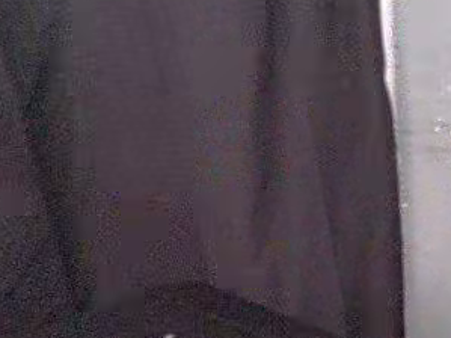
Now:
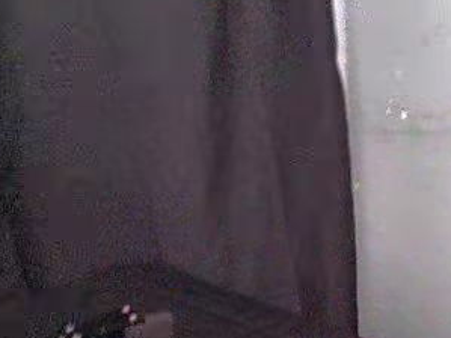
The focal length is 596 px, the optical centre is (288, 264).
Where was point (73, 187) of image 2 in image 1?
[119, 208]
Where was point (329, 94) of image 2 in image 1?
[376, 112]
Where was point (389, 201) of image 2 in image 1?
[438, 221]
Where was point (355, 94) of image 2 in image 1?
[403, 111]
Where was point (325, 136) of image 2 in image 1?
[371, 155]
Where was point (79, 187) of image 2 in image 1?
[125, 208]
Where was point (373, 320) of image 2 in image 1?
out of view
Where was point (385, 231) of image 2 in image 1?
[433, 251]
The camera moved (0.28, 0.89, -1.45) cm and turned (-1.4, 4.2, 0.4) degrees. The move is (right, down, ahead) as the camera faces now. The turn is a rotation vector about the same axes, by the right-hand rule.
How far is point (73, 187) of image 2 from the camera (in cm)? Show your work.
In image 1: (119, 208)
Lens distortion: small
Without the rotation = (119, 208) rotated by (1.4, -4.2, -0.4) degrees = (70, 193)
Disparity in y = 193 - 187 = 6 px, too small to triangulate
Estimated depth: about 77.7 cm
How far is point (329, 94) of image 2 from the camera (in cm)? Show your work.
In image 1: (376, 112)
Lens distortion: small
Without the rotation = (376, 112) rotated by (1.4, -4.2, -0.4) degrees = (331, 97)
Disparity in y = 97 - 94 = 3 px, too small to triangulate
Estimated depth: about 85.5 cm
